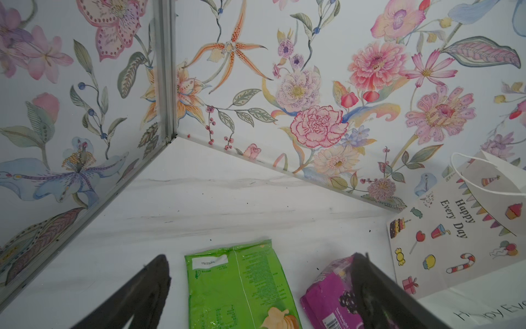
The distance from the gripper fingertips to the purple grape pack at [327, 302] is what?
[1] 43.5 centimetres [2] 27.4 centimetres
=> [2]
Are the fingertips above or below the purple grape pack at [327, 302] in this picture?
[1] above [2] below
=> [1]
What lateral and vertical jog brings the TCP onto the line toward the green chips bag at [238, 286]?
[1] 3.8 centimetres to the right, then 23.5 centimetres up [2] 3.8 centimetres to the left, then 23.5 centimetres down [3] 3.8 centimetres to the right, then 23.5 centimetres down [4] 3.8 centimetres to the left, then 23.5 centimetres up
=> [2]
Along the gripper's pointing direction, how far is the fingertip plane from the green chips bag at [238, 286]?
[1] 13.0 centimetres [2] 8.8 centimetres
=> [1]
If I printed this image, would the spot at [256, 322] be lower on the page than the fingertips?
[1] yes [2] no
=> [1]
